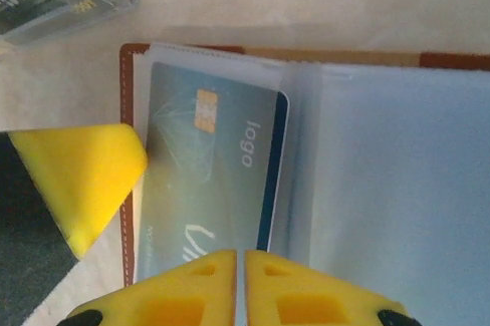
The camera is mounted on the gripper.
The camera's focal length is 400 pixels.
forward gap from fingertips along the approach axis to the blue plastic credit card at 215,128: 1.0 in
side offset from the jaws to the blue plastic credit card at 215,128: left by 0.3 in
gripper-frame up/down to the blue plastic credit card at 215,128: up by 0.9 in
